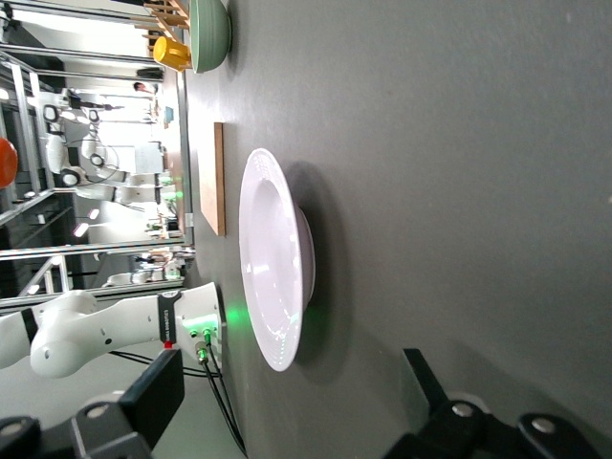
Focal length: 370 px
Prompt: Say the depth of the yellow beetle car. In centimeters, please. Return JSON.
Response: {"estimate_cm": null}

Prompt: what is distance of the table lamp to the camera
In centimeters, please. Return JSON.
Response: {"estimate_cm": null}

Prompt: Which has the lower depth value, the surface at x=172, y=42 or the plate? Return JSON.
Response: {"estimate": "plate"}

